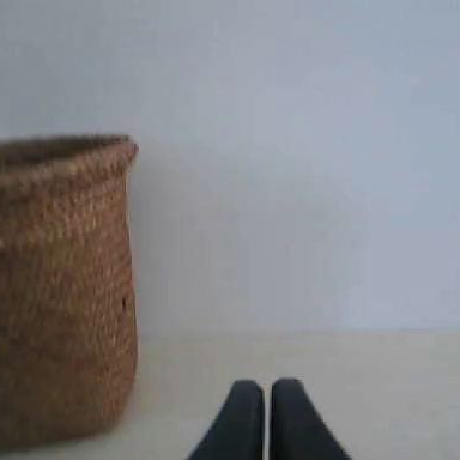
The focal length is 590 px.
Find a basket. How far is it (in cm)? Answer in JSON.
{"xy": [16, 330], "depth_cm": 47.9}
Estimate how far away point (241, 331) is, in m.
0.721
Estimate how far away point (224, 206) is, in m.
0.666
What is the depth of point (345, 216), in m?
0.662
